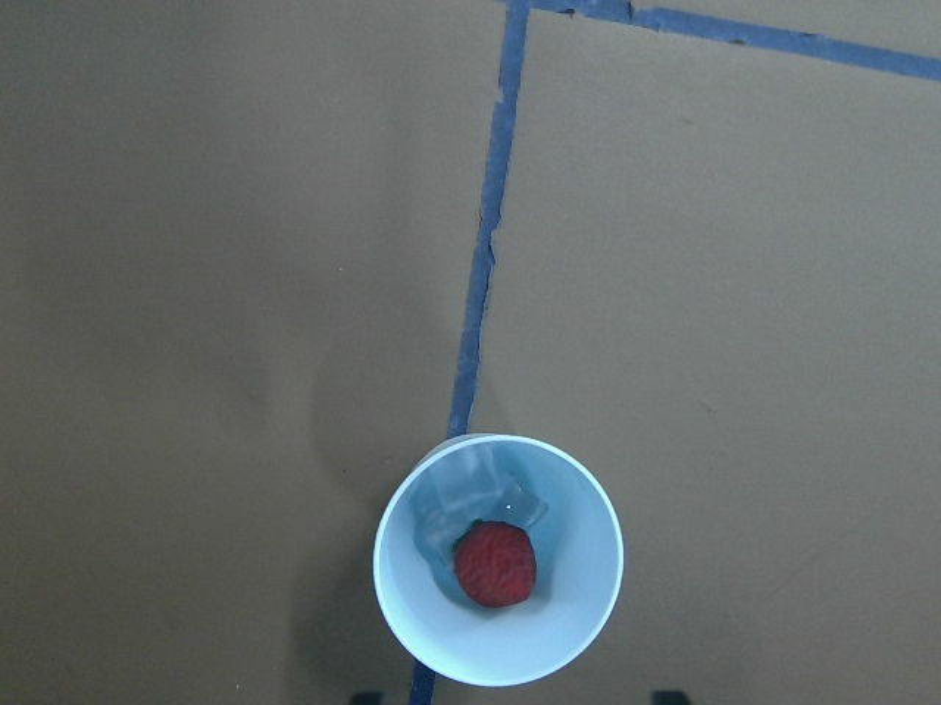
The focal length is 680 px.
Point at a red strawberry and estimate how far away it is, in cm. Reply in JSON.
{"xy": [494, 558], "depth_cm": 26.3}
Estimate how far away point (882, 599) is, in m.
0.307
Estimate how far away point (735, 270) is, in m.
0.299
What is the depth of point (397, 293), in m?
0.287
